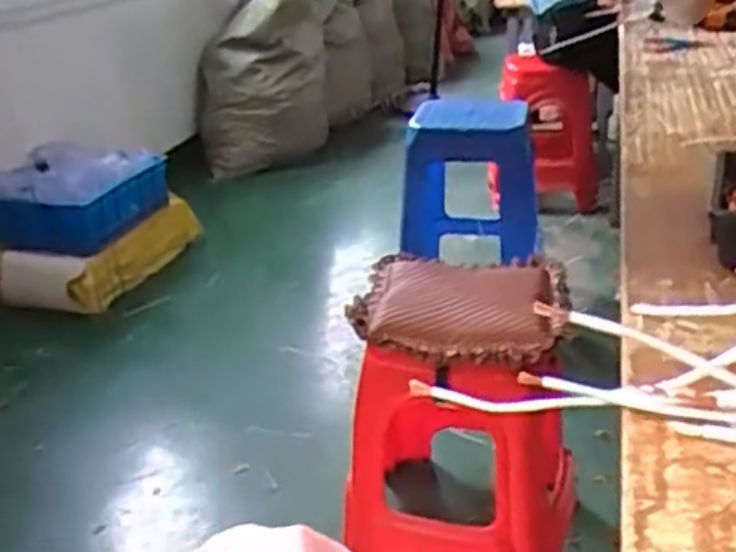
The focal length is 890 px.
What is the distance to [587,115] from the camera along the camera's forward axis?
260.2cm

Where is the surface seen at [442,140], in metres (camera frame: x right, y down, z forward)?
(0.169, -0.305, 2.010)

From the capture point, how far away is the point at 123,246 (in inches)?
96.32

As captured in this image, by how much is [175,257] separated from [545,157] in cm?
110.2

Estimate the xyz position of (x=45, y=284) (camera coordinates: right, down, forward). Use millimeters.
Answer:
(-838, 21, 2306)

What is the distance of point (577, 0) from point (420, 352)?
126.1 centimetres

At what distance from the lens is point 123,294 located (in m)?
2.618

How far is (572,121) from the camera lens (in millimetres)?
2622

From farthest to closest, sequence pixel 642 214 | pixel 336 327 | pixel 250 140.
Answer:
pixel 250 140, pixel 336 327, pixel 642 214

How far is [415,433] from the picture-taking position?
163.0cm

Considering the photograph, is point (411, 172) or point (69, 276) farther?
point (69, 276)

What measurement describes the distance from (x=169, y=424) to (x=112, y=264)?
0.775 metres

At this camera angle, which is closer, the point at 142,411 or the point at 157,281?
the point at 142,411

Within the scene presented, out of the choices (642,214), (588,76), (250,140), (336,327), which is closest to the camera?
(642,214)

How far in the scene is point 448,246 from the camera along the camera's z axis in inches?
86.76

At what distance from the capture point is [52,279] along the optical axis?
7.556ft

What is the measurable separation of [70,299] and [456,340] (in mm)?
1375

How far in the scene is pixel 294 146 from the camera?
9.676 feet

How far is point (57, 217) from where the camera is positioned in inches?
92.54

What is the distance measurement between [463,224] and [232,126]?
952 mm

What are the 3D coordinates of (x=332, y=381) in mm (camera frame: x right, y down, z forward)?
(-77, 226, 1906)

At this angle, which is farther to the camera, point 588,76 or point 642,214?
point 588,76

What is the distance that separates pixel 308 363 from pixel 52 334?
2.490 ft
